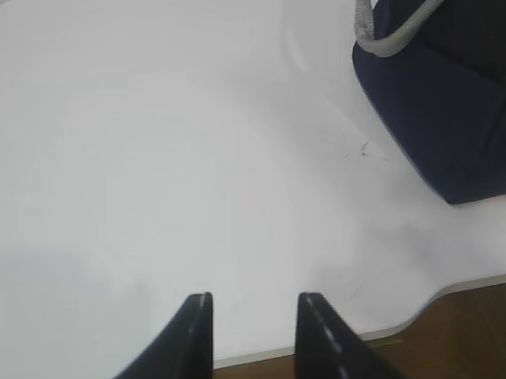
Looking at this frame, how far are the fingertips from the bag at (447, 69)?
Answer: 11.2 inches
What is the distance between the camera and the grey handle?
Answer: 13.8 inches
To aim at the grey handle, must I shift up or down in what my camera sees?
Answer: up
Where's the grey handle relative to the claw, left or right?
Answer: right
